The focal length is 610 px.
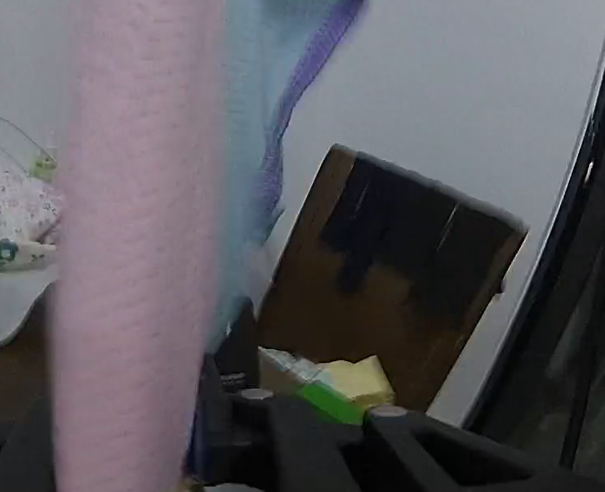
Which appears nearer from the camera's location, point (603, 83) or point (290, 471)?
point (290, 471)

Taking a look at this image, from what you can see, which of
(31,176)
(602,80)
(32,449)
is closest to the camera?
(32,449)

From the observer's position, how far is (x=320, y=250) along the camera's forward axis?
3.581ft

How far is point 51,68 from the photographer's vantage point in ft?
2.63

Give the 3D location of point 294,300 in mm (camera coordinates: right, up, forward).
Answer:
(-14, -97, 1101)

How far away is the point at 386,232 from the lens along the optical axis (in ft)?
3.43

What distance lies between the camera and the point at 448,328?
0.96 m

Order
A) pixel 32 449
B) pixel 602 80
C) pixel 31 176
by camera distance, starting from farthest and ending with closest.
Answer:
1. pixel 602 80
2. pixel 31 176
3. pixel 32 449

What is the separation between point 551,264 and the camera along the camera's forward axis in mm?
1180

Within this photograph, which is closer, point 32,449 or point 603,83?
point 32,449

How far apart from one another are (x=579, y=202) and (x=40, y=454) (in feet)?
4.00

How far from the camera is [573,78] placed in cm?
113.3

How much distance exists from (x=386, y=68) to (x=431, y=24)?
0.421 feet

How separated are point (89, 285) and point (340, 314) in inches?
39.00

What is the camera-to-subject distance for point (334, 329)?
3.452ft

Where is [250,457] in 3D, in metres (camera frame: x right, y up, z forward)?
(-0.008, -0.035, 0.097)

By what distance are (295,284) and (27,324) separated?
0.60 m

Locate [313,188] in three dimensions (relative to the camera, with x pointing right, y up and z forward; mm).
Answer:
(20, 104, 1118)

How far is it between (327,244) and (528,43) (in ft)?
1.89

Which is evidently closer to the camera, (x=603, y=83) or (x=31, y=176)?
(x=31, y=176)

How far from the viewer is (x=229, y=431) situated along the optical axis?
0.10 metres

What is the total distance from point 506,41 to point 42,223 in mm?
943

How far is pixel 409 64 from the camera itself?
3.815ft
